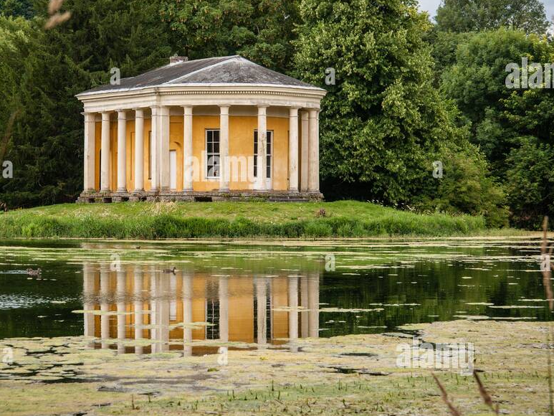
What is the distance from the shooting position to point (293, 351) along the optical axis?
37.1ft

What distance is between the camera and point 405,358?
10.8 meters

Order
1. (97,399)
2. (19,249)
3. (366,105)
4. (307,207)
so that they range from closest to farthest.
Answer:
(97,399) → (19,249) → (307,207) → (366,105)

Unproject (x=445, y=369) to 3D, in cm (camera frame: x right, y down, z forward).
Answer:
(156, 150, 1012)

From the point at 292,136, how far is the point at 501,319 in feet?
113

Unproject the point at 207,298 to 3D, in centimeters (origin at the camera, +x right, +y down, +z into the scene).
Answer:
(-108, 140, 1677)

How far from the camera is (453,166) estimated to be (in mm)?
55000

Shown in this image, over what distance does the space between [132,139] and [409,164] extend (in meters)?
13.8

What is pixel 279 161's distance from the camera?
50.5 meters

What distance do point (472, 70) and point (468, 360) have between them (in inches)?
2349

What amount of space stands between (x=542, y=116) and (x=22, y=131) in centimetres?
3063

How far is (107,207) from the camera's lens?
43.9 meters

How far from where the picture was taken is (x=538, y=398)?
28.9 ft

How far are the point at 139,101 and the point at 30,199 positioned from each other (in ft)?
29.4

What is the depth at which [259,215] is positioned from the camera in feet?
133

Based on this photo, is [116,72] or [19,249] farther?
[116,72]

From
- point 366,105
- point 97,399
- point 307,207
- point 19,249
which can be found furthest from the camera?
point 366,105

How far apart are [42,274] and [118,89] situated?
1130 inches

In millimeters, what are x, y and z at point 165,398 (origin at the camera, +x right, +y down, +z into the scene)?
(-883, 1513, 8543)

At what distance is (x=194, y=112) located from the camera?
50.0 meters

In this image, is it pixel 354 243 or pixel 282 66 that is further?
pixel 282 66

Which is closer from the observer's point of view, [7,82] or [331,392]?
[331,392]

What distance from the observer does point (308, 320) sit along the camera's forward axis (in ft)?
46.0
